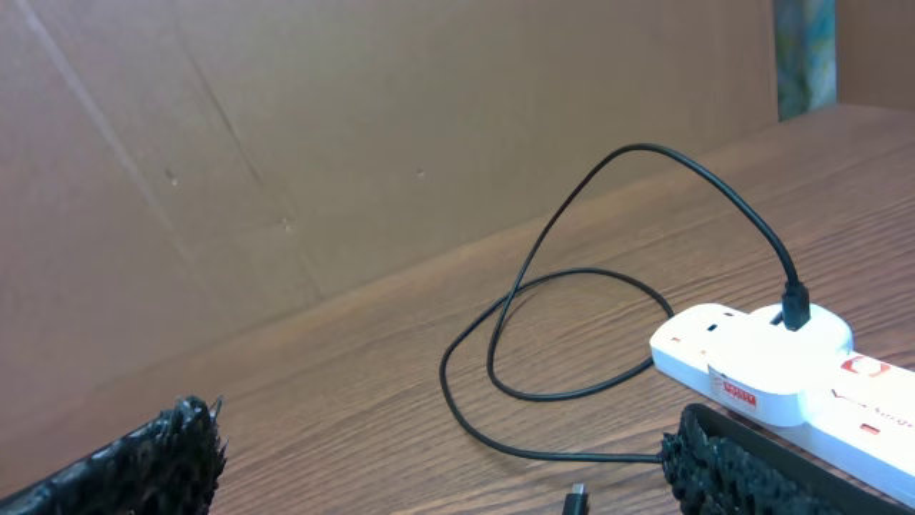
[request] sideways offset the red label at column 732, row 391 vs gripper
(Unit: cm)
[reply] For the red label at column 732, row 391: 15.5 cm right.
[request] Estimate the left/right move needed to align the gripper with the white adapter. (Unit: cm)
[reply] Approximately 19.1 cm right.
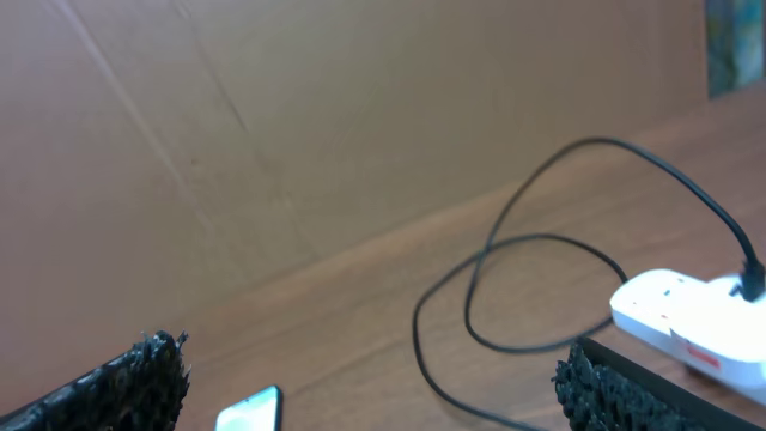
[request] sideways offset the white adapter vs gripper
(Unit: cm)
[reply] For the white adapter: 20.0 cm right.
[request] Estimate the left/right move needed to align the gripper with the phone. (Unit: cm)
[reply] Approximately 13.3 cm left.
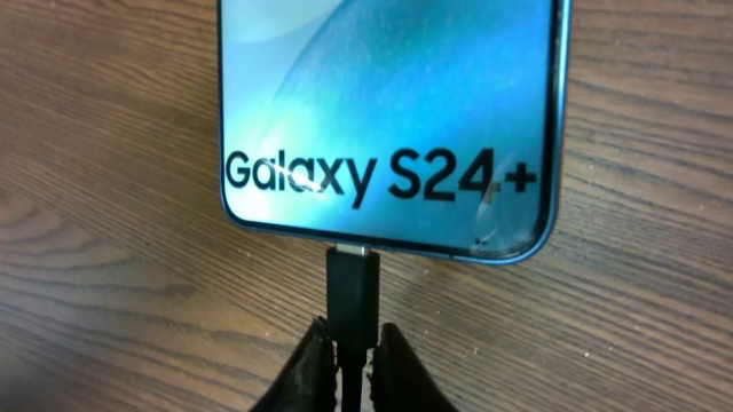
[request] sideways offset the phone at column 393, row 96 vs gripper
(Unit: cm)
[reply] For the phone: 0.6 cm right.
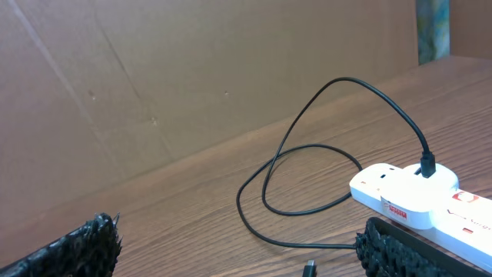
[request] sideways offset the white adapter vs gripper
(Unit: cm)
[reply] For the white adapter: 17.1 cm right.
